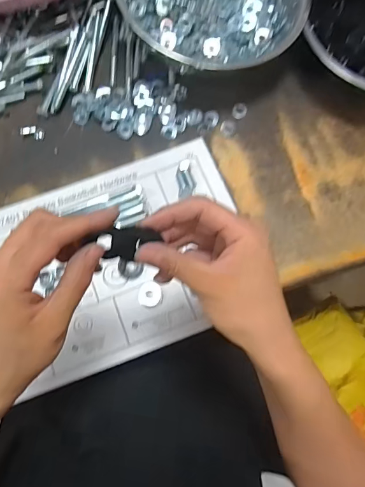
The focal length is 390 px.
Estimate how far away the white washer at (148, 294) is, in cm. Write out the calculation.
Edge pixels: (150, 281), (150, 308)
True size ≈ 3.1 cm
Size in the image = 308 - 281 = 27 px
Distance from the camera = focal length × true size / size in the image = 390 × 3.1 / 27 = 44.8 cm
